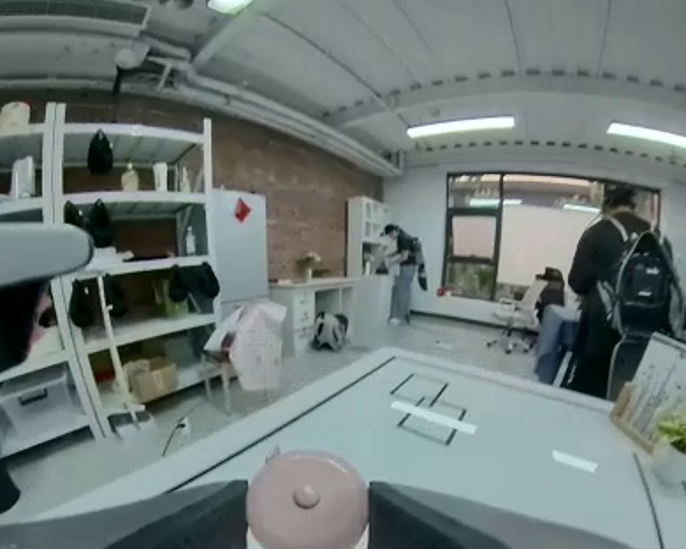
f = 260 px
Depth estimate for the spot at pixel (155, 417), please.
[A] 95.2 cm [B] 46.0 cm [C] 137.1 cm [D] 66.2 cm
C
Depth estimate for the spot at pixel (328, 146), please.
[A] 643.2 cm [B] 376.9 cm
B
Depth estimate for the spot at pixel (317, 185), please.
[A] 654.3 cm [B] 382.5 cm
B
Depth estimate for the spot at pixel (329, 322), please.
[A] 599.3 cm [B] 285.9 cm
B
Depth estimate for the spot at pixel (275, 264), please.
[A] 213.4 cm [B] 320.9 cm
B
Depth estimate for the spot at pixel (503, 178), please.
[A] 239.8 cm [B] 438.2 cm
B
